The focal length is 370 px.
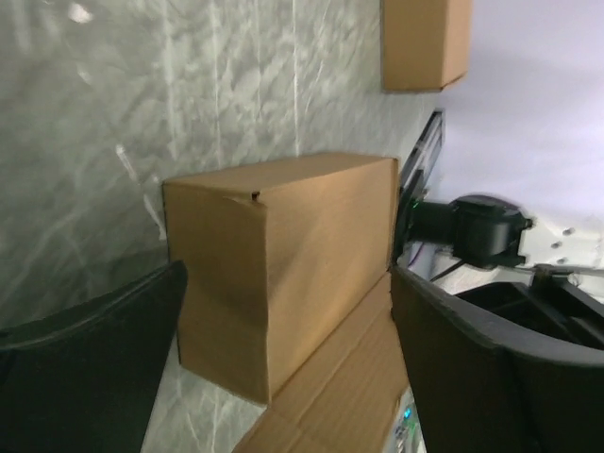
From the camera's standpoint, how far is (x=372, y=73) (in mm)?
358

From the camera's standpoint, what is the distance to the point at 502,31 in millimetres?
584

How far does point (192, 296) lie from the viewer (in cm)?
16.7

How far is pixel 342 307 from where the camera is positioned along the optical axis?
0.224 meters

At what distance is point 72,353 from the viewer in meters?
0.077

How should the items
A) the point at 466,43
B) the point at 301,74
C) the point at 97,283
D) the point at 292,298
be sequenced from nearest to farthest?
the point at 97,283 < the point at 292,298 < the point at 301,74 < the point at 466,43

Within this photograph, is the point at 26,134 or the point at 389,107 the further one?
the point at 389,107

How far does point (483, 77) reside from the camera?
2.096ft

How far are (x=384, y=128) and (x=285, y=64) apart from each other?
8.51 inches

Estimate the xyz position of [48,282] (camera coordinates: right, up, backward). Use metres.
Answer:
(-0.084, -0.018, -0.122)

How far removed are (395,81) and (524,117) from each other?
40.8 cm

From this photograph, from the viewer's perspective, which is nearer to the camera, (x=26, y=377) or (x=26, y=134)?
(x=26, y=377)

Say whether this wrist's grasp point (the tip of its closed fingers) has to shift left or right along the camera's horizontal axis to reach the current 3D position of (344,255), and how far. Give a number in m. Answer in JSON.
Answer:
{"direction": "right", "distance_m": 0.032}

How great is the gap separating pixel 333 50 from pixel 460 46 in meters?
0.217

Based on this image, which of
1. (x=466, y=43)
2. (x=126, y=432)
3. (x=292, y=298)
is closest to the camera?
(x=126, y=432)

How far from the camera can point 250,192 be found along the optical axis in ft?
0.456

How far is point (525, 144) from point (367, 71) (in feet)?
1.592

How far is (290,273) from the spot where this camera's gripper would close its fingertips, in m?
0.013

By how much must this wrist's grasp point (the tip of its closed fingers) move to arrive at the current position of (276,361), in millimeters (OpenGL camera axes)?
(-5, -41, -13)

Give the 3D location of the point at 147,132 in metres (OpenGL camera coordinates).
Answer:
(-0.061, 0.039, -0.148)

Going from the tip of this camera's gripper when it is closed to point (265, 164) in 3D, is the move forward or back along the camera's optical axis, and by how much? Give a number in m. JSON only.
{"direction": "forward", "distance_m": 0.061}

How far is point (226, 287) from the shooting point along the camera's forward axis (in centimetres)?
15.6

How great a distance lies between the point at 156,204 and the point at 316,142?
15.0 cm

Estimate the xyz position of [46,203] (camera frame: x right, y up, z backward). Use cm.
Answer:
(-8.2, 0.8, -11.8)

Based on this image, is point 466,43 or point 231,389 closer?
point 231,389

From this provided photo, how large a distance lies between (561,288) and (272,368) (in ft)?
0.596

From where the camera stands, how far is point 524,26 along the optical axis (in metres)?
0.569
